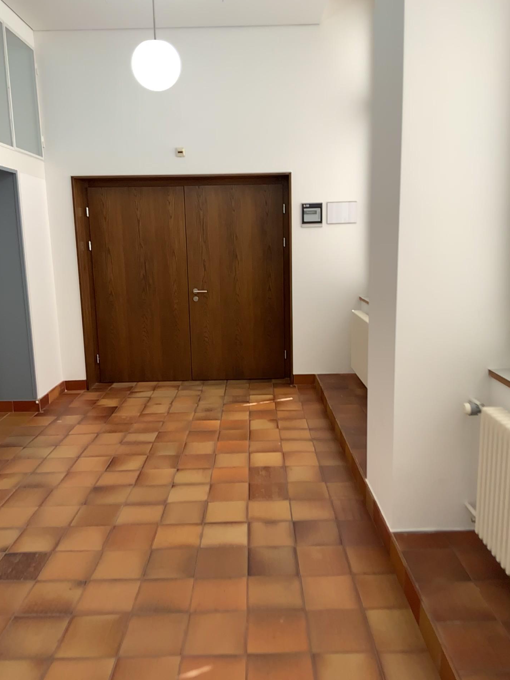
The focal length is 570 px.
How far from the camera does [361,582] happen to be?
261 centimetres

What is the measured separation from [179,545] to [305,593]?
2.40ft

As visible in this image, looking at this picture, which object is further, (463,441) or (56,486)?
(56,486)

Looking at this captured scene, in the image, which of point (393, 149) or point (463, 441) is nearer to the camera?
point (393, 149)

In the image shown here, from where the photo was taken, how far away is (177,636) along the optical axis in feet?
7.51

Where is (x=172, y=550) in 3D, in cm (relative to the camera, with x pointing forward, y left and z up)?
(289, 42, -107)

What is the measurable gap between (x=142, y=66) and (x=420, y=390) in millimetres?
3133

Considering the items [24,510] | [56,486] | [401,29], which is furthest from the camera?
[56,486]

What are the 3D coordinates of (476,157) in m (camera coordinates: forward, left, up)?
(2.55, -1.00, 0.82)

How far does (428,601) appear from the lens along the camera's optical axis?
2.30 meters

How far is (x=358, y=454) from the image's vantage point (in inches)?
157

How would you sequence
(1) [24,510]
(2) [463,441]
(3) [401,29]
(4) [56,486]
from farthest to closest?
(4) [56,486] → (1) [24,510] → (2) [463,441] → (3) [401,29]

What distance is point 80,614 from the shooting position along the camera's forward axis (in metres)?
2.42

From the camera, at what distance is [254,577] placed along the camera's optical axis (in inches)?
105

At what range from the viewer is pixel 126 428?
185 inches

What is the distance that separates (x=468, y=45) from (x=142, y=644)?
2.84m

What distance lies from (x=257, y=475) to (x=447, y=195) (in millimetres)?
2130

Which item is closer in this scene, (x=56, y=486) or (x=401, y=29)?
(x=401, y=29)

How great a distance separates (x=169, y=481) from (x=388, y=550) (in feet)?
4.92

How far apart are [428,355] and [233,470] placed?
1695 mm

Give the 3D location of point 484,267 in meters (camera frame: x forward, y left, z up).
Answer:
(2.65, -1.07, 0.34)

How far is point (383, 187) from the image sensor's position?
2718 millimetres

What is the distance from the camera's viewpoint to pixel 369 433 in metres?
2.98
